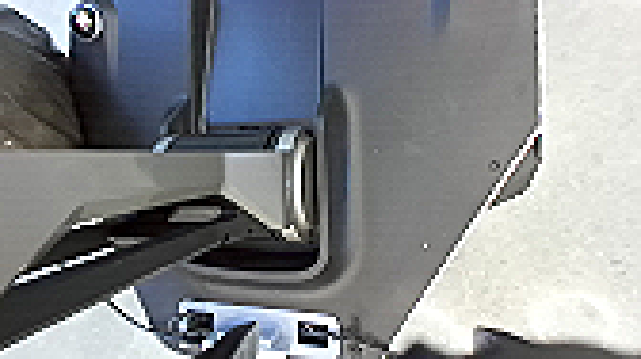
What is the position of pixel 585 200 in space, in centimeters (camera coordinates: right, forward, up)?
(45.3, 58.7, -3.6)

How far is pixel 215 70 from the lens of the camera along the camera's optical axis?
0.481 meters

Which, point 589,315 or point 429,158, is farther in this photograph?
point 589,315

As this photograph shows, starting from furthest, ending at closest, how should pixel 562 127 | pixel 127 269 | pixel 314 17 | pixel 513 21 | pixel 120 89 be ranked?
pixel 562 127, pixel 120 89, pixel 314 17, pixel 513 21, pixel 127 269

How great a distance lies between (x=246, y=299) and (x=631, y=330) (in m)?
0.646

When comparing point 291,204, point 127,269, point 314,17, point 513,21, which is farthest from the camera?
point 314,17

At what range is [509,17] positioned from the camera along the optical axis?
351mm

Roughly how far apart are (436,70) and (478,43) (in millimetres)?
49

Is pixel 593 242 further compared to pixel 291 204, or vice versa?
pixel 593 242

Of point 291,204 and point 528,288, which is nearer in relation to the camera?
point 291,204

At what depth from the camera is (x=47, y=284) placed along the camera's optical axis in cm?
13.6

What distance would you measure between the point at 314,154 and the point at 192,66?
9.25 inches

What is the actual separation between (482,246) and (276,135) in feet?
1.579

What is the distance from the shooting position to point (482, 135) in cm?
35.7

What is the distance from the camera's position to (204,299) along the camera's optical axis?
45.2cm

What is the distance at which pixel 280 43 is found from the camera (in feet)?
1.498

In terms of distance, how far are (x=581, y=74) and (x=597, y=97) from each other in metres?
0.045

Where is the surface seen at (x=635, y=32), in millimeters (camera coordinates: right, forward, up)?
(498, 543, 232)

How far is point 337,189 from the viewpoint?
0.387 meters

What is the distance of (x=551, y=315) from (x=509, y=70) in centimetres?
49.1

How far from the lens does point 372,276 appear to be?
0.377 meters

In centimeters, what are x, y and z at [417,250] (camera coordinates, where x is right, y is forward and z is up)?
(10.4, 36.6, -7.5)

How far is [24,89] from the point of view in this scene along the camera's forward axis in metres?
0.422
